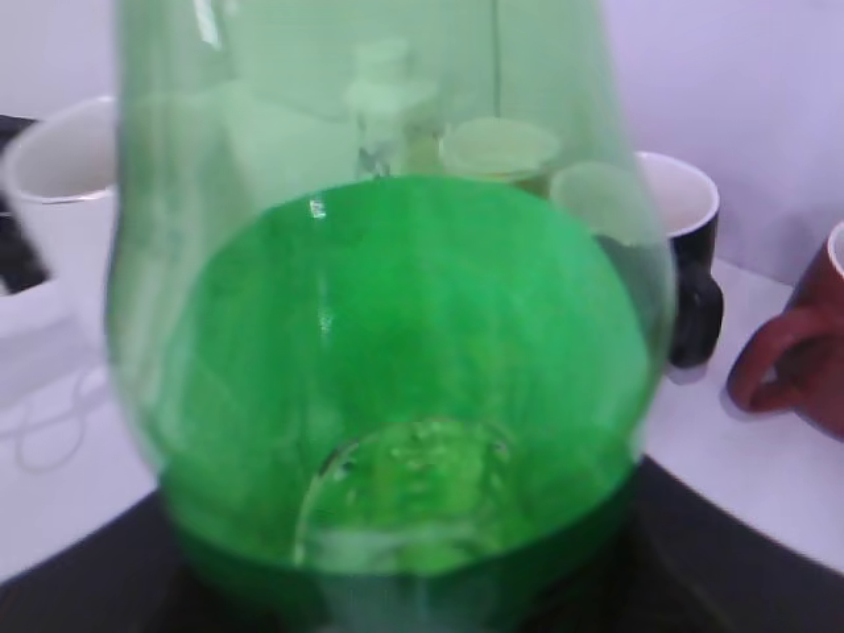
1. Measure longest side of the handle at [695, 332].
4.7 cm
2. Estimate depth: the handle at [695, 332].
29.5 cm
